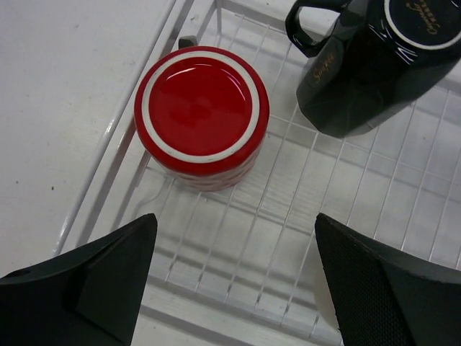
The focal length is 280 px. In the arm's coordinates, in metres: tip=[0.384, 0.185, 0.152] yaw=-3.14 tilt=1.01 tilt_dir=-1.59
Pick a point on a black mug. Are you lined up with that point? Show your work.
Black mug: pixel (386, 50)
Spot straight below the gripper: (230, 213)
Gap right in the image ≈ 0.081 m
Gap up in the image ≈ 0.086 m
Image right, in the arm's axes = (cos(yaw), sin(yaw)) = (cos(-3.14), sin(-3.14)) = (-1.000, -0.002)
Image up, in the arm's axes = (-sin(yaw), cos(yaw)) = (0.002, -1.000)
Move = gap right * image right + gap up * image up = 0.081 * (-1.000, -0.002) + 0.086 * (0.002, -1.000) = (-0.081, -0.086) m
Target = tip + move = (0.384, 0.185) + (-0.081, -0.086) = (0.303, 0.099) m
Distance to move = sqrt((-0.081)^2 + (-0.086)^2) = 0.118 m
Lined up (within 0.02 m)? 0.118 >= 0.02, so no
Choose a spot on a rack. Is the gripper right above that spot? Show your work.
Rack: pixel (233, 272)
Spot straight below the gripper: (230, 213)
Gap right in the image ≈ 0.003 m
Gap up in the image ≈ -0.058 m
Image right, in the arm's axes = (cos(yaw), sin(yaw)) = (cos(-3.14), sin(-3.14)) = (-1.000, -0.002)
Image up, in the arm's axes = (-sin(yaw), cos(yaw)) = (0.002, -1.000)
Move = gap right * image right + gap up * image up = 0.003 * (-1.000, -0.002) + (-0.058) * (0.002, -1.000) = (-0.003, 0.058) m
Target = tip + move = (0.384, 0.185) + (-0.003, 0.058) = (0.381, 0.243) m
Distance to move = sqrt((-0.003)^2 + 0.058^2) = 0.058 m
Lined up (within 0.02 m)? 0.058 >= 0.02, so no
